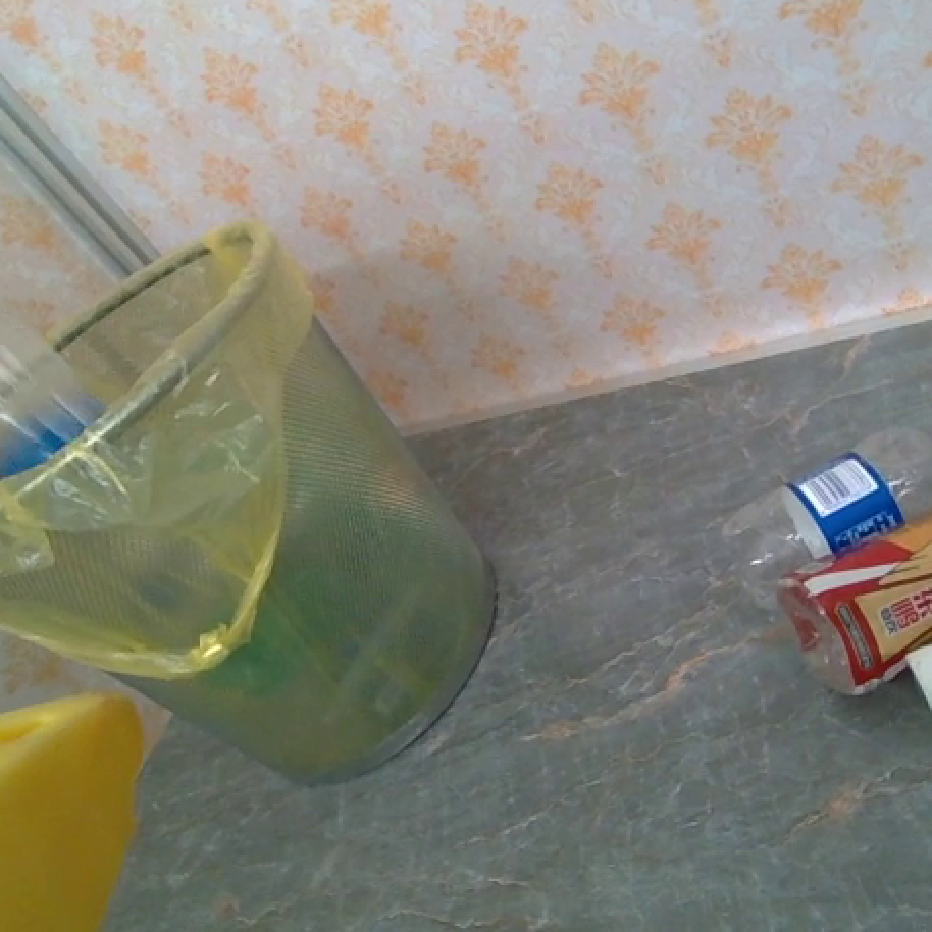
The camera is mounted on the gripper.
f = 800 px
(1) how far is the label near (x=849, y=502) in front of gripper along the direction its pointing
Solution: The label near (x=849, y=502) is 286 mm ahead.
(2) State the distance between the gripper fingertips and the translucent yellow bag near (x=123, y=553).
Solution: About 322 mm.
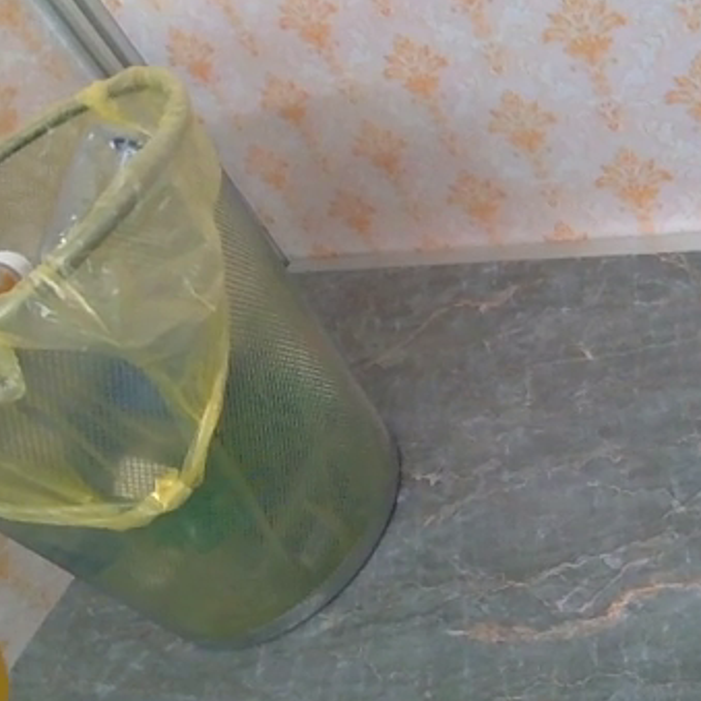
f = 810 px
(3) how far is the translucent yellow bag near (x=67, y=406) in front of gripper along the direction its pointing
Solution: The translucent yellow bag near (x=67, y=406) is 226 mm ahead.
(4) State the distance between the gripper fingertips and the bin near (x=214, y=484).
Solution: About 332 mm.
